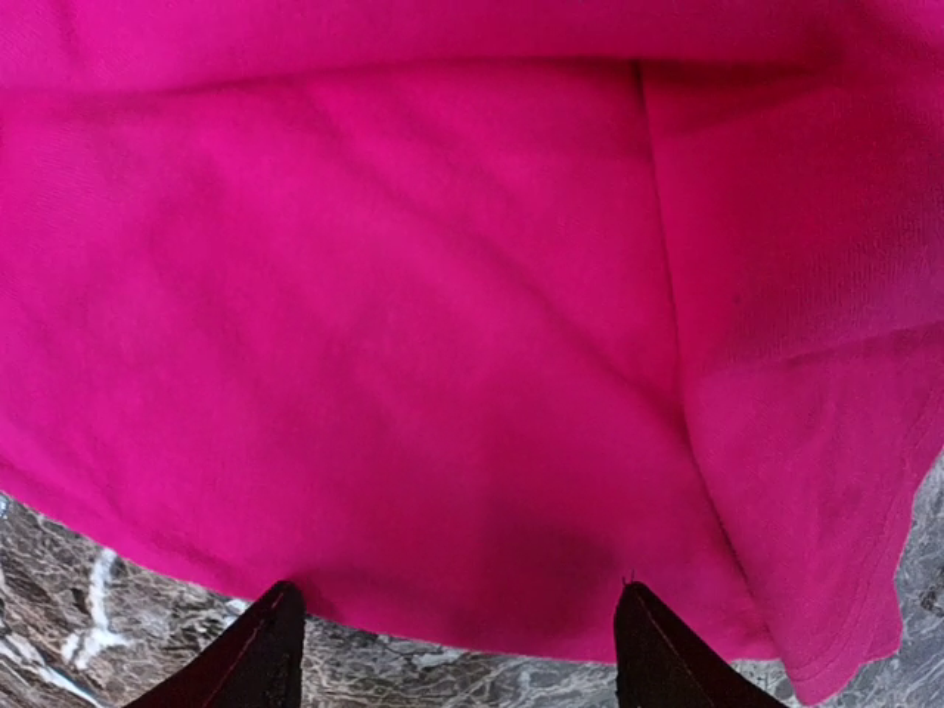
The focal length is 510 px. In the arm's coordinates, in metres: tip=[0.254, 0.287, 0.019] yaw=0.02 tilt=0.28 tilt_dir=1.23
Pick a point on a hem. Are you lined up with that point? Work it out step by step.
Hem: pixel (472, 627)
Where the gripper would land: (457, 597)
Gap right in the image ≈ 0.003 m
Gap up in the image ≈ -0.009 m
Image right, in the arm's axes = (cos(yaw), sin(yaw)) = (cos(0.02), sin(0.02)) = (1.000, 0.020)
Image up, in the arm's axes = (-sin(yaw), cos(yaw)) = (-0.020, 1.000)
Move = gap right * image right + gap up * image up = 0.003 * (1.000, 0.020) + (-0.009) * (-0.020, 1.000) = (0.003, -0.009) m
Target = tip + move = (0.254, 0.287) + (0.003, -0.009) = (0.257, 0.278) m
Length of the move = sqrt(0.003^2 + (-0.009)^2) = 0.009 m
Lined up (within 0.02 m)? 0.009 < 0.02, so yes
